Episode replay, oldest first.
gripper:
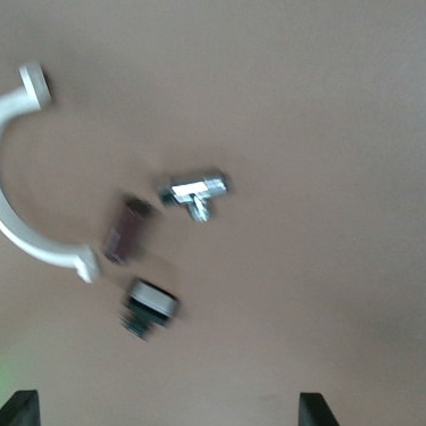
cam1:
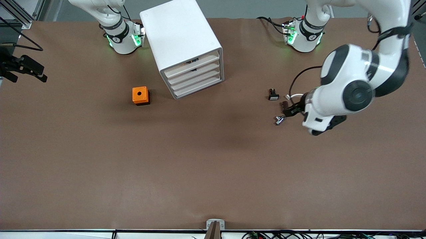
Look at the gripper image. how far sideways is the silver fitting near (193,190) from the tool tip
Right: 7 mm.
